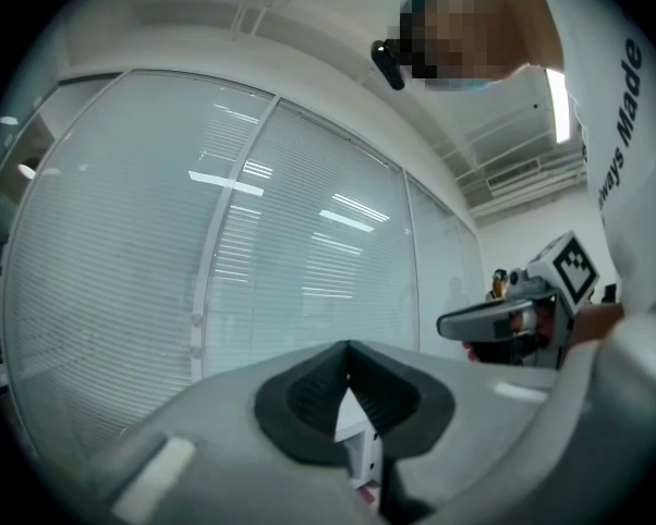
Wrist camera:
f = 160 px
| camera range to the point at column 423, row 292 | 109.3 cm |
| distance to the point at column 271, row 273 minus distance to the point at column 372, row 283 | -24.9 cm |
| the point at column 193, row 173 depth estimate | 49.6 cm |
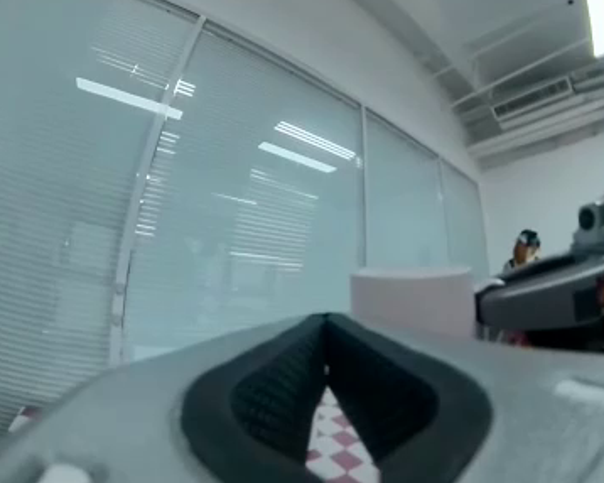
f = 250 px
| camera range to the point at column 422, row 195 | 202.4 cm |
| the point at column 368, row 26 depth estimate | 187.4 cm |
